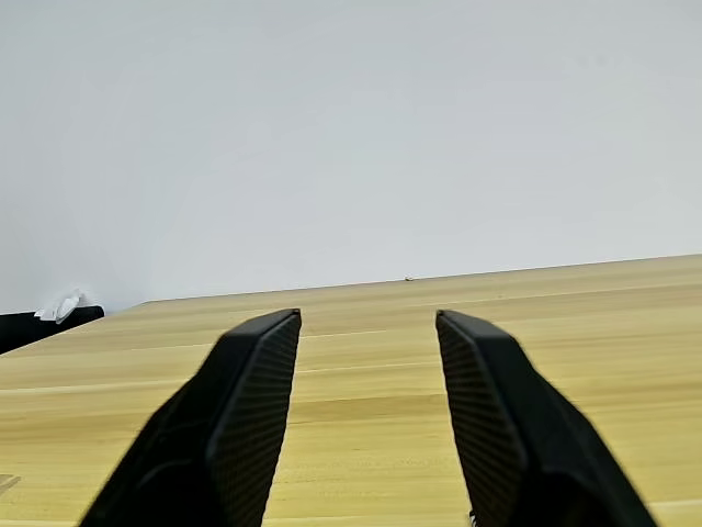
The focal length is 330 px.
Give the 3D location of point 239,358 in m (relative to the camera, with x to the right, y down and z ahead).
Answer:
(-0.024, 0.015, 0.068)

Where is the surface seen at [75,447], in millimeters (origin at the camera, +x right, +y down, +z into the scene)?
(-241, 139, 283)

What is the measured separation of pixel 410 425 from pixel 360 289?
0.474 m

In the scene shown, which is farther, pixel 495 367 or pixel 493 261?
pixel 493 261

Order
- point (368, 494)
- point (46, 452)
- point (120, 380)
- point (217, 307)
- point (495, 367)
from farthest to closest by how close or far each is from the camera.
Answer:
1. point (217, 307)
2. point (120, 380)
3. point (46, 452)
4. point (368, 494)
5. point (495, 367)

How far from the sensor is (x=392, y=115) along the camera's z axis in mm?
678

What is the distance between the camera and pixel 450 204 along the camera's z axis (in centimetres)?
71.6

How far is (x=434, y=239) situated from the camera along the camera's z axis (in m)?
0.740

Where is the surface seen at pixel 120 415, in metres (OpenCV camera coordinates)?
(-0.233, 0.129, 0.329)

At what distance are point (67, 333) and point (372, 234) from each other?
617 millimetres

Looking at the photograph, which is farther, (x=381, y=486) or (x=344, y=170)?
(x=344, y=170)

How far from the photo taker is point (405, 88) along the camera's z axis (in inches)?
26.04

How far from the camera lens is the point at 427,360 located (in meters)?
0.384

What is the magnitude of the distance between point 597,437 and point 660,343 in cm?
44.4

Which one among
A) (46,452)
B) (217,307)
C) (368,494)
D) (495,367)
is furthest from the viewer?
(217,307)

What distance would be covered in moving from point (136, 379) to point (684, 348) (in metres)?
0.626

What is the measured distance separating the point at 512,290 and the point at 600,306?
0.145 metres

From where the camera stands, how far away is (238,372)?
6.5 cm

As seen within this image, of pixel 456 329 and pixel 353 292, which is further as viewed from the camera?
pixel 353 292

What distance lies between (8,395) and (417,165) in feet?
2.409

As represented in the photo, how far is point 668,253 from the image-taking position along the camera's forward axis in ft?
2.306

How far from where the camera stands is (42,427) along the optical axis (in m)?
0.317

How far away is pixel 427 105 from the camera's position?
2.190 feet
